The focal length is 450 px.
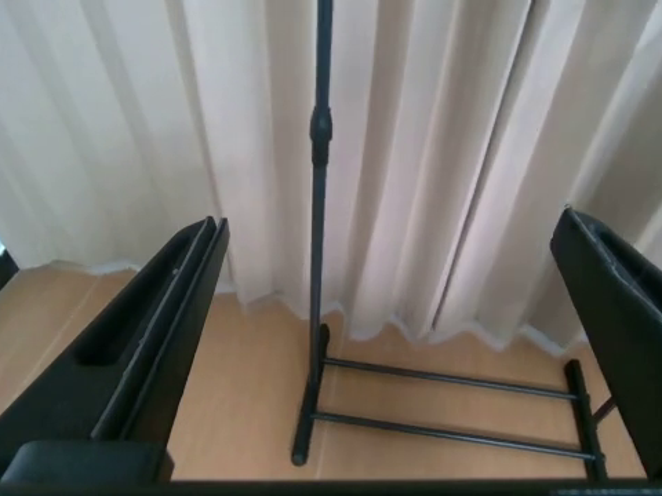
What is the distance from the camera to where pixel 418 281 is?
1.238 m

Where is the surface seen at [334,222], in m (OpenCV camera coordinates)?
(0.010, -0.064, 1.140)

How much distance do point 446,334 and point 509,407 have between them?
0.901 feet

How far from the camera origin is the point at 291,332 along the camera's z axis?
4.608 feet

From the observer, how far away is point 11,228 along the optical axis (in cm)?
140.2

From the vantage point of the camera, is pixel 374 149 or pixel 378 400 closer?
pixel 374 149

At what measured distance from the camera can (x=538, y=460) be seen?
1136 mm

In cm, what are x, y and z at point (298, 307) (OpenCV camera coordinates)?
(-10.0, 18.8, 142.1)

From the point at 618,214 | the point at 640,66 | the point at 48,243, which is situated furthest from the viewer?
the point at 48,243

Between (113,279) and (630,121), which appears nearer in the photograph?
(630,121)

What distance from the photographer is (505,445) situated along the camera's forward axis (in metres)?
1.153

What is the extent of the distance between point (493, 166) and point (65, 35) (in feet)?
3.033

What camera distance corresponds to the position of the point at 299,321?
4.704 ft

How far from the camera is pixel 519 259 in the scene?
113.6 centimetres

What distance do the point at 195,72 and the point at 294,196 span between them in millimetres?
348

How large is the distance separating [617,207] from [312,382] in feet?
2.868

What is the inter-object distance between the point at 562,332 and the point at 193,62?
1.216 meters

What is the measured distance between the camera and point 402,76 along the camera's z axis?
0.819 meters

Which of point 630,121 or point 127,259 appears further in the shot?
point 127,259

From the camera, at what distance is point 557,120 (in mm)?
880

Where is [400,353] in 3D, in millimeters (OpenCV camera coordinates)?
(213, 321, 1359)

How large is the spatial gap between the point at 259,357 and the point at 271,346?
0.048 m

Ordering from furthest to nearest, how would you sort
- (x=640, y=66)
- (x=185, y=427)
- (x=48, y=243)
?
(x=48, y=243), (x=185, y=427), (x=640, y=66)
